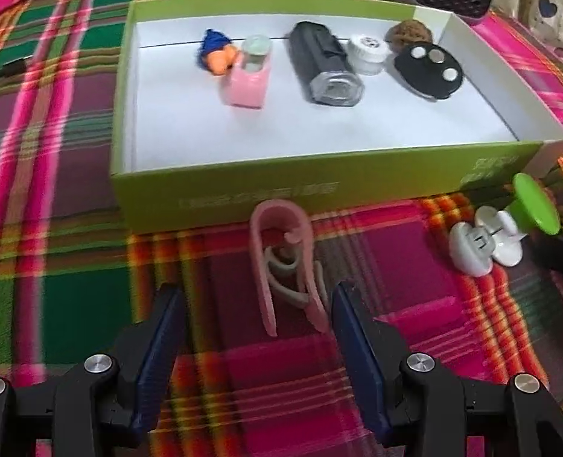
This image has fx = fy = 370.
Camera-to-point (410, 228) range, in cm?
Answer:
Approximately 16.1 cm
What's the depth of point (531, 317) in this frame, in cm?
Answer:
Approximately 14.3 cm
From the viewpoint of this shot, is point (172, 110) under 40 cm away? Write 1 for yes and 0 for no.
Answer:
1
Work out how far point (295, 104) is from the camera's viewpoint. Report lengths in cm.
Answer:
Approximately 19.4 cm
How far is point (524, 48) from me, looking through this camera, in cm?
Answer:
Approximately 32.2 cm
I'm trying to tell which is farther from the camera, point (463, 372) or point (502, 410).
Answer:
Point (463, 372)
